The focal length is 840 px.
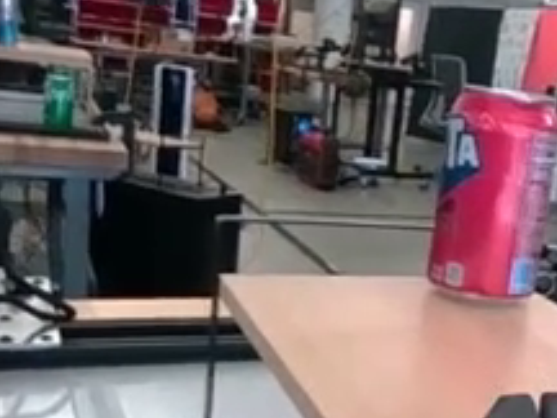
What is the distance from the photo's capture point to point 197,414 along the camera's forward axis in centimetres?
64.5

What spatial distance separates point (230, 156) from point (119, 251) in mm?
2507

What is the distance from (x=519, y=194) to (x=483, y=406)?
0.172 metres

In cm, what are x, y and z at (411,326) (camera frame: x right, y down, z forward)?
(7.2, 6.3, 43.6)

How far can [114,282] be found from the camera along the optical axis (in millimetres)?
2929

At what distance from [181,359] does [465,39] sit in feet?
15.587

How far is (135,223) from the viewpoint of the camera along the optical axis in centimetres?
284.2

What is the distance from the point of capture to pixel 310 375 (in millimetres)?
354

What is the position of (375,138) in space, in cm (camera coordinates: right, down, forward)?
(63.6, -44.3, 534.0)

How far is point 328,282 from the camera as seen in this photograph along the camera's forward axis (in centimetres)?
50.8

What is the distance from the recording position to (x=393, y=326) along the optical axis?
0.433m

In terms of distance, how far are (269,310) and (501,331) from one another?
0.126 meters

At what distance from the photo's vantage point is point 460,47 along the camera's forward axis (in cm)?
521.6

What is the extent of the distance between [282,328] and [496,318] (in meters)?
0.131

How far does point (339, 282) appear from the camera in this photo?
510 mm

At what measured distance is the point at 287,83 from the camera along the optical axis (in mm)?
5497

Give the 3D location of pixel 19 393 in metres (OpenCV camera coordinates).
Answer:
(-0.190, 0.141, 0.661)
